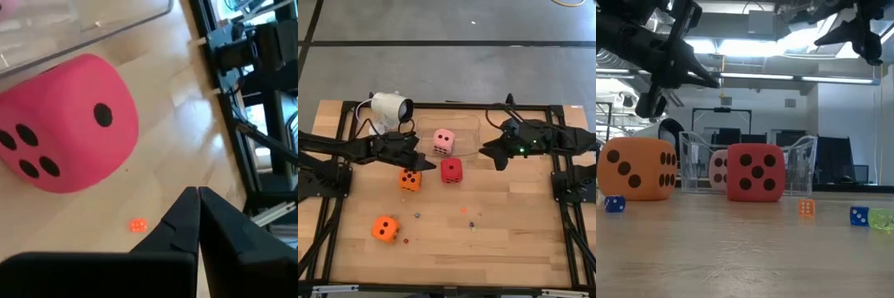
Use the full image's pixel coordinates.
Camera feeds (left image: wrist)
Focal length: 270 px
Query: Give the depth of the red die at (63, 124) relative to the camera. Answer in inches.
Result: 6.8 in.
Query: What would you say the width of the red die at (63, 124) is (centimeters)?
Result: 11.3 cm.
